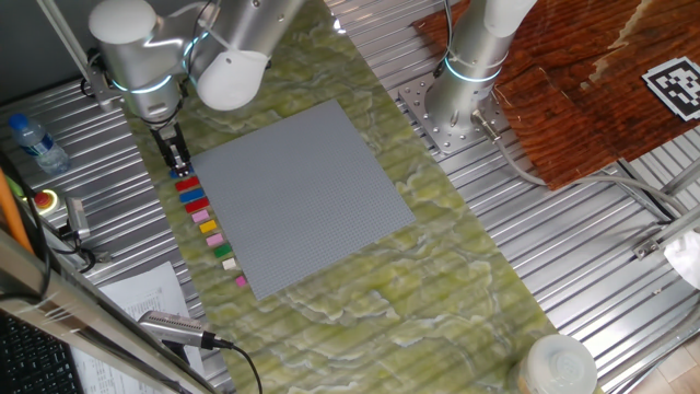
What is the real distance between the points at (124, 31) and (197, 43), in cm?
10.3
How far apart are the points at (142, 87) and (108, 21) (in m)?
0.134
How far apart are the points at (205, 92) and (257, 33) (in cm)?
12.5
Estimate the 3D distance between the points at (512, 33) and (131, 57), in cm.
69.7
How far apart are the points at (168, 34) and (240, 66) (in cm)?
12.4
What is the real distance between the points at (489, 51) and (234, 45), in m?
0.532
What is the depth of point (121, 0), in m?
0.724
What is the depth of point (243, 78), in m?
0.765
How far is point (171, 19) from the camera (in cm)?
77.0
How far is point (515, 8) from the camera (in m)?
0.913
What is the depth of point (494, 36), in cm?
97.3
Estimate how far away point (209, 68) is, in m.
0.751
